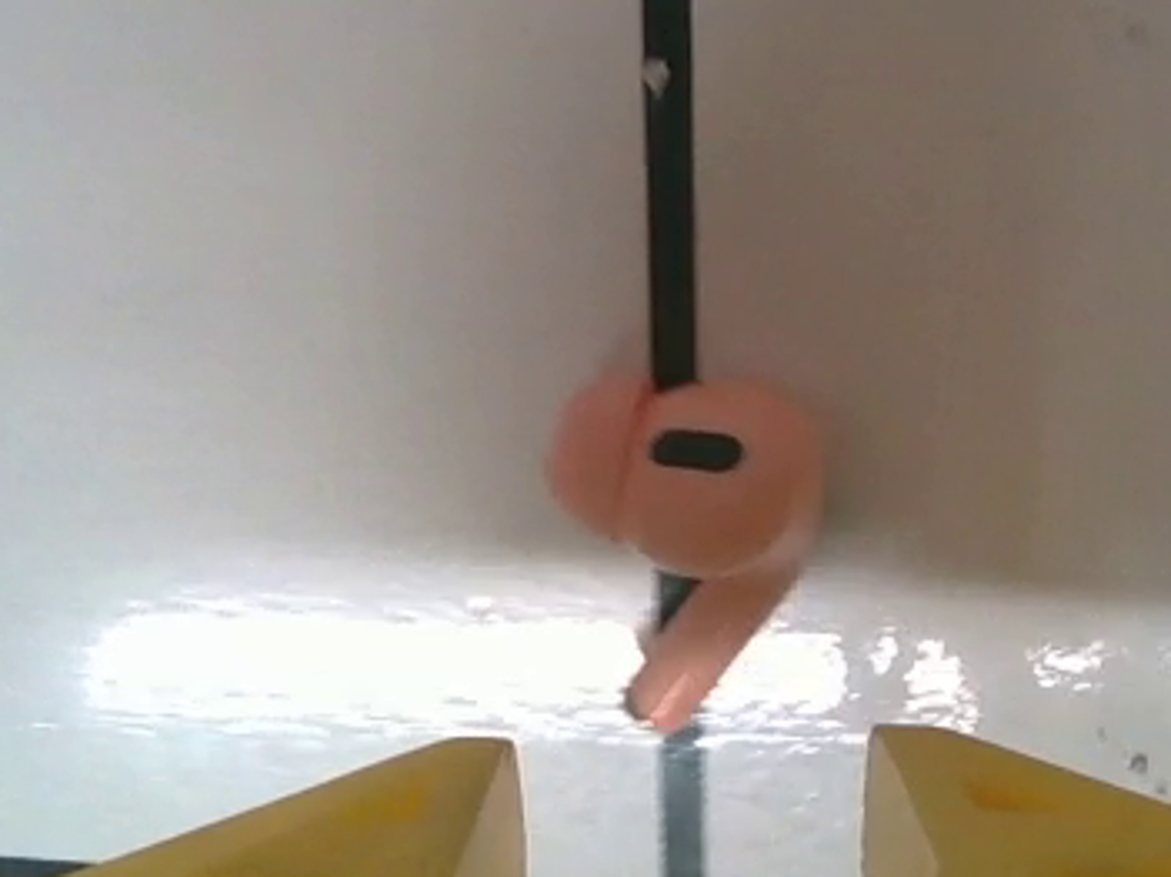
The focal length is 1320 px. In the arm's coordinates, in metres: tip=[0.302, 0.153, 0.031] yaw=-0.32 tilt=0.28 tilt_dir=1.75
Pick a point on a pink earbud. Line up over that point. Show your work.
Pink earbud: pixel (688, 468)
Going straight down, the gripper lands at: (721, 662)
Error right in the image ≈ -0.002 m
Error up in the image ≈ 0.019 m
Image right, in the arm's axes = (cos(yaw), sin(yaw)) = (cos(-0.32), sin(-0.32)) = (0.949, -0.315)
Image up, in the arm's axes = (-sin(yaw), cos(yaw)) = (0.315, 0.949)
Move = error right · image right + error up · image up = -0.002 · (0.949, -0.315) + 0.019 · (0.315, 0.949) = (0.004, 0.019) m
Goal = tip + move = (0.302, 0.153) + (0.004, 0.019) = (0.306, 0.172) m
Distance to move = √(0.004² + 0.019²) = 0.019 m
Lined up before moving (within 0.02 m)? 0.019 < 0.02, so yes
